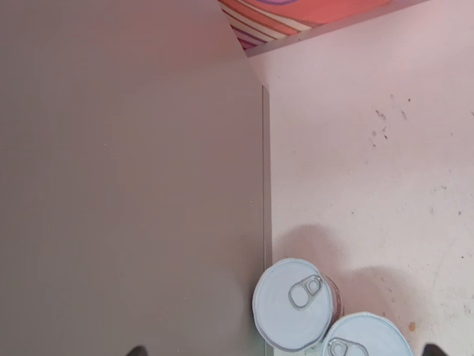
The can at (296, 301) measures 2.9 inches across.
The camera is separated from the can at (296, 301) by 12.1 inches.
